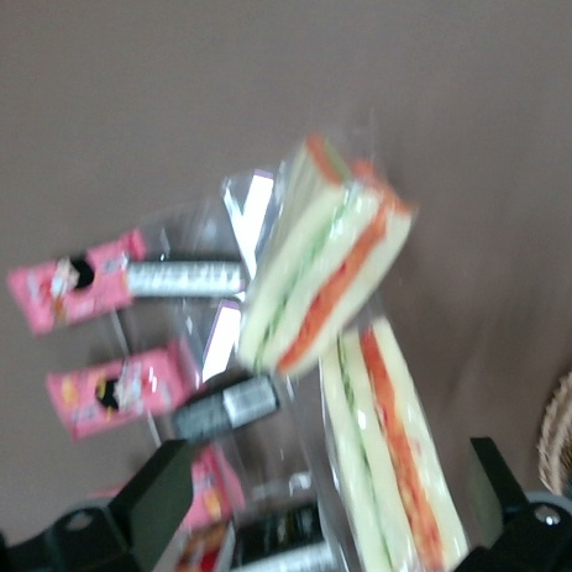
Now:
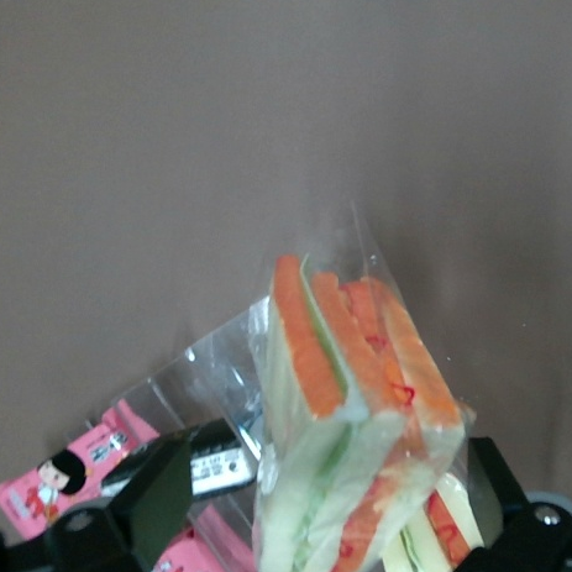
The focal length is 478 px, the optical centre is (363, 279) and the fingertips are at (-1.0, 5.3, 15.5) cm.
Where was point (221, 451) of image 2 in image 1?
[224, 263]
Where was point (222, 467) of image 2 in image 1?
[221, 276]
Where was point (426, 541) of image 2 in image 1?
[357, 362]
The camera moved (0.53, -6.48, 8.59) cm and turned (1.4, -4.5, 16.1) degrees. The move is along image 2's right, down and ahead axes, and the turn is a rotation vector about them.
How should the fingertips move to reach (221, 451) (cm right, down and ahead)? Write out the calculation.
Match in image 1: (224, 263)
Lens distortion: small
With the camera's turn undone = (224, 263) rotated by (-1.4, 4.5, -16.1) degrees = (266, 308)
Shift in y = 308 - 451 = -143 px
Pixels from centre = 308 - 279 = 29 px
Depth = (focal length · move down - pixels from centre · move ahead) / shift = (478 · (-6.48) - 29 · 8.59) / (-143) = (-3097.44 - 249.11) / (-143) = -3346.55 / (-143) = 23.4 cm
Right of the camera = (x - centre x) · depth / focal length = (221 - 363) · 23.4 / 478 = -7.0 cm
Down from the camera = (y - centre y) · depth / focal length = (451 - 279) · 23.4 / 478 = 8.4 cm
From the fingertips = (right, down, depth) - fingertips = (-7.0, 8.4, 23.4) - (-1.0, 5.3, 15.5) = (-6.0, 3.1, 7.9) cm
Would closing now pinch that exact spot? no
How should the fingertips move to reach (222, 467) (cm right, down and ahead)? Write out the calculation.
Match in image 1: (221, 276)
Lens distortion: small
With the camera's turn undone = (221, 276) rotated by (-1.4, 4.5, -16.1) degrees = (267, 321)
Shift in y = 321 - 467 = -146 px
Pixels from centre = 321 - 279 = 42 px
Depth = (focal length · move down - pixels from centre · move ahead) / shift = (478 · (-6.48) - 42 · 8.59) / (-146) = (-3097.44 - 360.78) / (-146) = -3458.22 / (-146) = 23.7 cm
Right of the camera = (x - centre x) · depth / focal length = (222 - 363) · 23.7 / 478 = -7.0 cm
Down from the camera = (y - centre y) · depth / focal length = (467 - 279) · 23.7 / 478 = 9.3 cm
From the fingertips = (right, down, depth) - fingertips = (-7.0, 9.3, 23.7) - (-1.0, 5.3, 15.5) = (-6.0, 4.0, 8.2) cm
Would closing now pinch that exact spot? no
